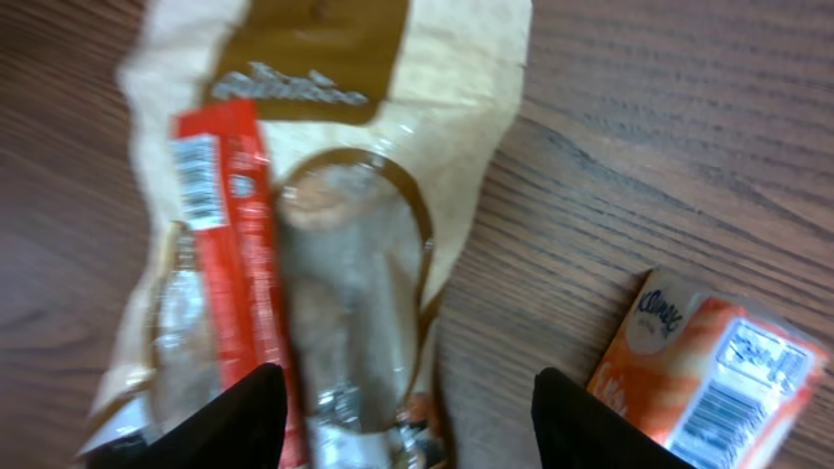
Depth of the red packet at (222, 156) from the viewer? (in inches) Round it.

Looking through the camera, the red packet at (222, 156) is about 6 inches away.

Depth of the barcode at (196, 149) from the viewer? (in inches) Round it.

Looking through the camera, the barcode at (196, 149) is about 6 inches away.

